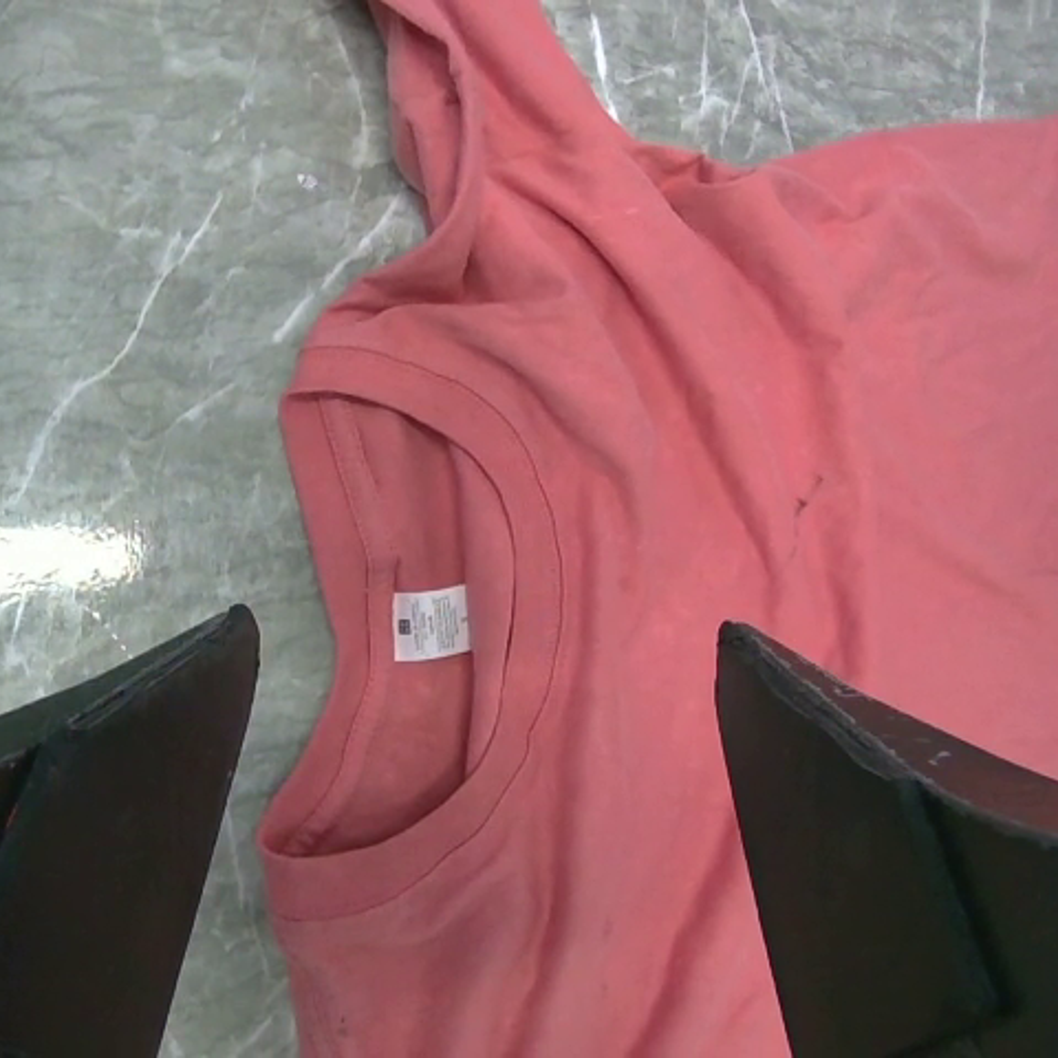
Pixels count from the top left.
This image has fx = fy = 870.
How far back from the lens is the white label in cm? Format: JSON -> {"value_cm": 32.4}
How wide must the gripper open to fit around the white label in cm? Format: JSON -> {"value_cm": 2.8}
